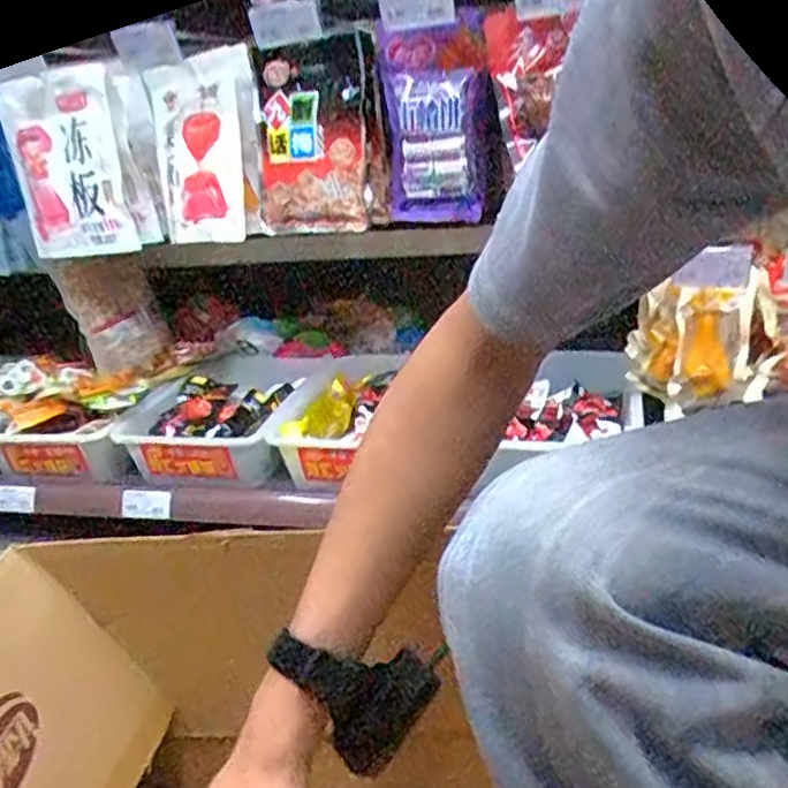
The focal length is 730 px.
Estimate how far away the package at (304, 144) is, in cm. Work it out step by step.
Endpoints: (306, 42), (319, 233)
Physical span ~ 22.4 cm
Span in pixels = sqrt((319 - 306)**2 + (233 - 42)**2) = 191 px
Distance = focal length * physical span / span in pixels = 730 * 22.4 / 191 = 85.6 cm
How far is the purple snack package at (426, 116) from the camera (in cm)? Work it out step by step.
Endpoints: (429, 24), (447, 223)
Physical span ~ 22.4 cm
Span in pixels = sqrt((447 - 429)**2 + (223 - 24)**2) = 200 px
Distance = focal length * physical span / span in pixels = 730 * 22.4 / 200 = 81.8 cm
